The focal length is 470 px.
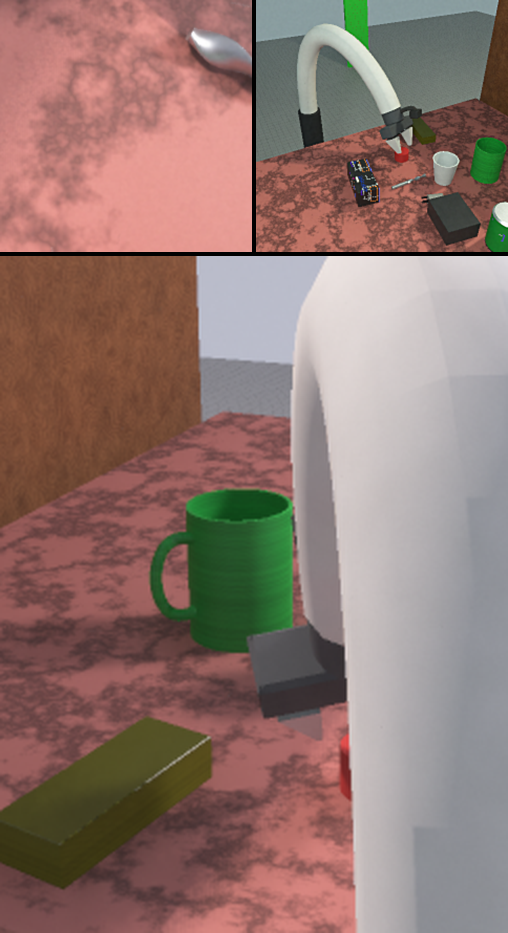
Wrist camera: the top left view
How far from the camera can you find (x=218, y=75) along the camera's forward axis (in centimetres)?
18.0

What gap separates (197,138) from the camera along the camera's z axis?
171 mm

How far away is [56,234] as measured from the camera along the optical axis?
0.15m

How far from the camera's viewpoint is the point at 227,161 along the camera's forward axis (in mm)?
172

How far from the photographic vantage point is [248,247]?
16.5cm
